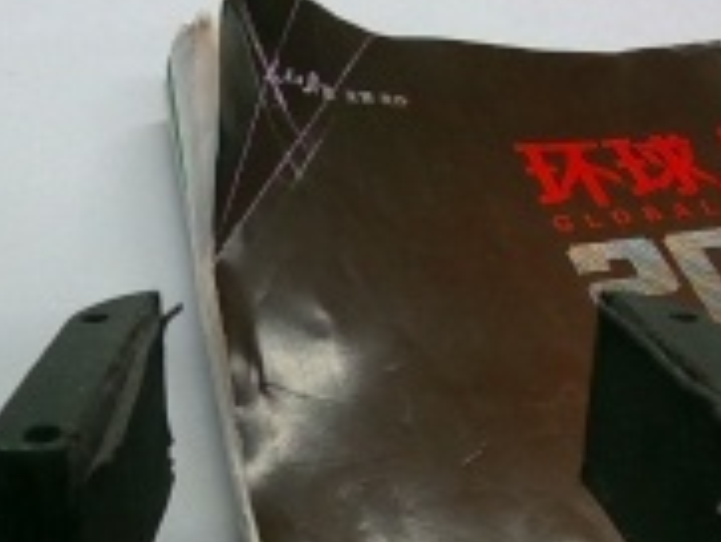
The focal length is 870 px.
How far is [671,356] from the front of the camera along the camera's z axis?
84mm

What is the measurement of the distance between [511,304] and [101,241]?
0.077 m

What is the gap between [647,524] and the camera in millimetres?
87

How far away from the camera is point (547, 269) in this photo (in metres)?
0.162

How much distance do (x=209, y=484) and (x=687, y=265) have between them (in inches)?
3.91

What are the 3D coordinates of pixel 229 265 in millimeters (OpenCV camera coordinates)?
(-23, -1, 147)

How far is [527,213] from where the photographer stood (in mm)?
170

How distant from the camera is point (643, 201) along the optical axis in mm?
178

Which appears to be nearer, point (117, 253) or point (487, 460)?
point (487, 460)

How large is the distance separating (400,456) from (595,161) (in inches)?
3.40

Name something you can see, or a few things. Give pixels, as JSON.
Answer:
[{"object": "black magazine", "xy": [571, 408]}]

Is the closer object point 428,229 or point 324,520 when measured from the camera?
point 324,520

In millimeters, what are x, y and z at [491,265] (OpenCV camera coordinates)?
(24, -1, 160)

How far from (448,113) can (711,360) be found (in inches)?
4.33

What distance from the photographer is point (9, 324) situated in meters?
0.145

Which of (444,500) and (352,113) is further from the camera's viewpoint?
(352,113)

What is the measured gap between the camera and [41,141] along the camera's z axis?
0.178 metres

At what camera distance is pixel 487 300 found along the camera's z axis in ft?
0.505
